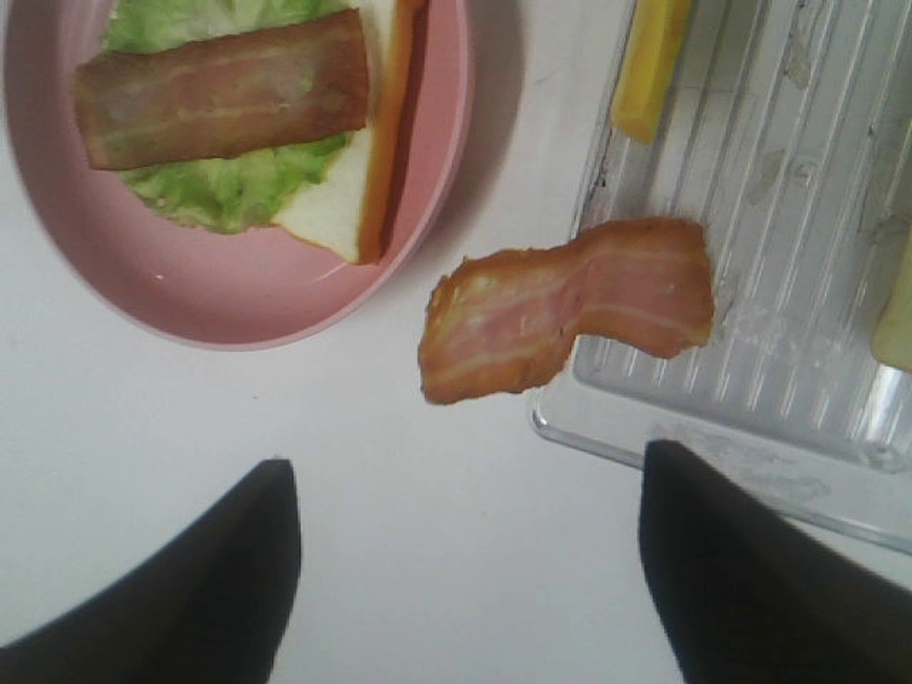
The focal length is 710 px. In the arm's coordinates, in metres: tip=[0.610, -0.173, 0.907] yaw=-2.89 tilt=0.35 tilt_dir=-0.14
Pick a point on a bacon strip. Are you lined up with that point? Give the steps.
Bacon strip: pixel (631, 281)
Spot straight below the gripper: (553, 350)
Offset right in the picture ≈ 0.018 m
Offset up in the picture ≈ 0.014 m
Picture right, in the arm's axes = (cos(yaw), sin(yaw)) = (cos(-2.89), sin(-2.89)) = (-0.969, -0.249)
Picture up, in the arm's axes = (-sin(yaw), cos(yaw)) = (0.249, -0.969)
Move = offset right · picture right + offset up · picture up = 0.018 · (-0.969, -0.249) + 0.014 · (0.249, -0.969) = (-0.014, -0.018) m
Target = tip + move = (0.610, -0.173) + (-0.014, -0.018) = (0.596, -0.191) m
Distance to move = √((-0.014)² + (-0.018)²) = 0.023 m
Lined up (within 0.02 m)? 0.023 ≥ 0.02, so no
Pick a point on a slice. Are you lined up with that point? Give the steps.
Slice: pixel (337, 214)
Spot straight below the gripper: (553, 350)
Offset right in the picture ≈ -0.093 m
Offset up in the picture ≈ 0.033 m
Picture right, in the arm's axes = (cos(yaw), sin(yaw)) = (cos(-2.89), sin(-2.89)) = (-0.969, -0.249)
Picture up, in the arm's axes = (-sin(yaw), cos(yaw)) = (0.249, -0.969)
Move = offset right · picture right + offset up · picture up = -0.093 · (-0.969, -0.249) + 0.033 · (0.249, -0.969) = (0.098, -0.009) m
Target = tip + move = (0.610, -0.173) + (0.098, -0.009) = (0.708, -0.182) m
Distance to move = √(0.098² + (-0.009)²) = 0.098 m
Lined up (within 0.02 m)? 0.098 ≥ 0.02, so no
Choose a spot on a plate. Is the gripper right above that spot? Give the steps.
Plate: pixel (258, 288)
Spot straight below the gripper: (553, 350)
Offset right in the picture ≈ -0.138 m
Offset up in the picture ≈ -0.002 m
Picture right, in the arm's axes = (cos(yaw), sin(yaw)) = (cos(-2.89), sin(-2.89)) = (-0.969, -0.249)
Picture up, in the arm's axes = (-sin(yaw), cos(yaw)) = (0.249, -0.969)
Move = offset right · picture right + offset up · picture up = -0.138 · (-0.969, -0.249) + (-0.002) · (0.249, -0.969) = (0.133, 0.036) m
Target = tip + move = (0.610, -0.173) + (0.133, 0.036) = (0.743, -0.137) m
Distance to move = √(0.133² + 0.036²) = 0.138 m
Lined up (within 0.02 m)? 0.138 ≥ 0.02, so no
